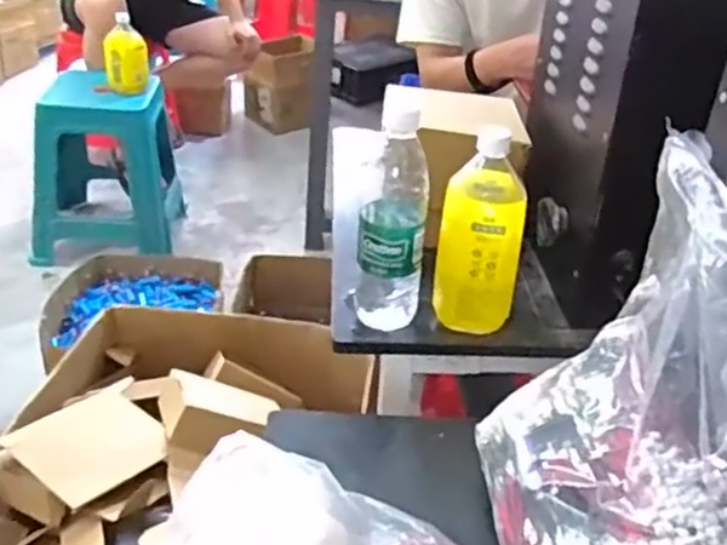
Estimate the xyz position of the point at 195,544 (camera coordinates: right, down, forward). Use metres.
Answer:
(-0.113, 0.184, 0.550)

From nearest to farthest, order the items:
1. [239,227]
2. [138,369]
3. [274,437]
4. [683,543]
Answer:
1. [683,543]
2. [274,437]
3. [138,369]
4. [239,227]

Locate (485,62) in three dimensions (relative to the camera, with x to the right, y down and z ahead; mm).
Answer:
(202, -348, 1264)

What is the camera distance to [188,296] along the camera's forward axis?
5.852 feet

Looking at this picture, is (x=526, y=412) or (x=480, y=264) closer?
(x=526, y=412)

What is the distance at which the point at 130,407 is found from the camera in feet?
3.54

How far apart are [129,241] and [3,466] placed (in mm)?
1349

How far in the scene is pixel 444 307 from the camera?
2.654 feet

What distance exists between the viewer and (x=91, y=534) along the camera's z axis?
0.93 meters

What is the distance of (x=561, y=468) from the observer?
576mm

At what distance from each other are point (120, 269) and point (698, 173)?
1495mm

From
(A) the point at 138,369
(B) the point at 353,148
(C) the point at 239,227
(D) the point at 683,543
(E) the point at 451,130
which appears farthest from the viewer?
(C) the point at 239,227

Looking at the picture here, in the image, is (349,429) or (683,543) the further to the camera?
(349,429)

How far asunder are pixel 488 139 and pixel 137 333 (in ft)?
2.63

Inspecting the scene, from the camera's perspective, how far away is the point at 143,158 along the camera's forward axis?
2.12m

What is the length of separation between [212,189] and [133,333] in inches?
63.91

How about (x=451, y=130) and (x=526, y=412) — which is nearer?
(x=526, y=412)

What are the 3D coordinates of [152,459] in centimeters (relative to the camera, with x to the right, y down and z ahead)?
(-26.9, 23.7, 102.6)

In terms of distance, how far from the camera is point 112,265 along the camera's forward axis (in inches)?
71.27

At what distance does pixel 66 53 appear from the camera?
255.4cm

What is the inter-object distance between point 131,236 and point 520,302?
5.392 feet

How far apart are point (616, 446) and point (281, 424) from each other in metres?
0.31

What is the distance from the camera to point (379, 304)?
0.83 m
